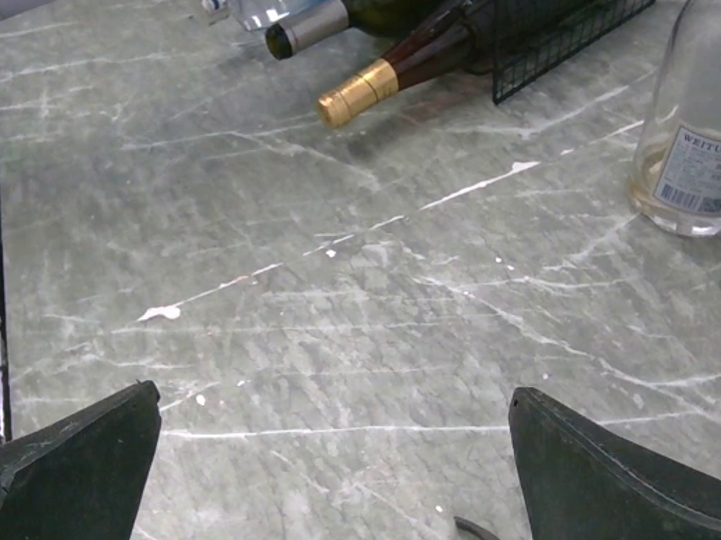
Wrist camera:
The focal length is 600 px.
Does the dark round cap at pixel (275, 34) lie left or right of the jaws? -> Left
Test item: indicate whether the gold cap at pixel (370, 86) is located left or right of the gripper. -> Right
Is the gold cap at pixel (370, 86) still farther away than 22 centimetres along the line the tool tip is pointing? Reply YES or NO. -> YES
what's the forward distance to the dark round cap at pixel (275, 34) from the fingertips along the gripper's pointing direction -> Approximately 42.2 centimetres
